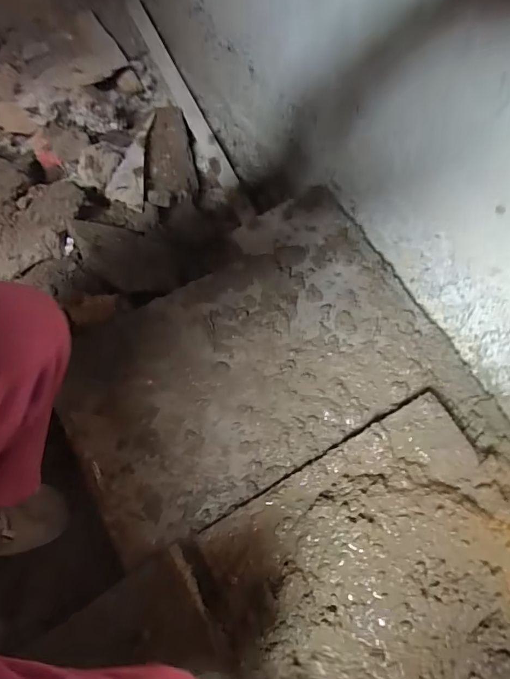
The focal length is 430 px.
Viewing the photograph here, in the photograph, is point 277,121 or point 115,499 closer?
point 115,499

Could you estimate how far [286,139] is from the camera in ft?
3.04

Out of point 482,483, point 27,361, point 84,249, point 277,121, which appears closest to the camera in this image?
point 27,361

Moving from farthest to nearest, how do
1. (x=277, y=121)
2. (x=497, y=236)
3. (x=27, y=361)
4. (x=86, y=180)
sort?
(x=86, y=180)
(x=277, y=121)
(x=497, y=236)
(x=27, y=361)

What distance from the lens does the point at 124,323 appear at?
0.72 metres

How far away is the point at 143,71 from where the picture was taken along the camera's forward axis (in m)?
1.36

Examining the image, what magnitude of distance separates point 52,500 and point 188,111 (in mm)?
1042

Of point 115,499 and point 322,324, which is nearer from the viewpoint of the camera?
point 115,499

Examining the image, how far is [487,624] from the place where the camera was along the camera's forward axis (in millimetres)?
519

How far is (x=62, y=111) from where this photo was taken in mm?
1093

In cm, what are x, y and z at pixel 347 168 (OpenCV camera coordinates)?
(16.3, -30.1, 75.7)

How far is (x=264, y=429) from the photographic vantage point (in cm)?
65.9

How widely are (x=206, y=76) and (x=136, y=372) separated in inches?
37.55

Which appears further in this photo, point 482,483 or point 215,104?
point 215,104

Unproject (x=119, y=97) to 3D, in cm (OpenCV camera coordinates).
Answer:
(-39.7, -71.1, 127.0)

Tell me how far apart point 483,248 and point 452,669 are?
1.692 ft

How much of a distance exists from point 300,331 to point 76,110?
85.9cm

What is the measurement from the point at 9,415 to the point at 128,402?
10.82 inches

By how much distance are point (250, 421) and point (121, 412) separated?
0.20 metres

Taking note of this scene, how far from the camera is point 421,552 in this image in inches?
21.01

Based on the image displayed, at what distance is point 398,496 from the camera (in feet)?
1.85

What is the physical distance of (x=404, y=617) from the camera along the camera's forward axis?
507 mm

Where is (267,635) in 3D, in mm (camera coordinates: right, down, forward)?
(15, 360, 520)
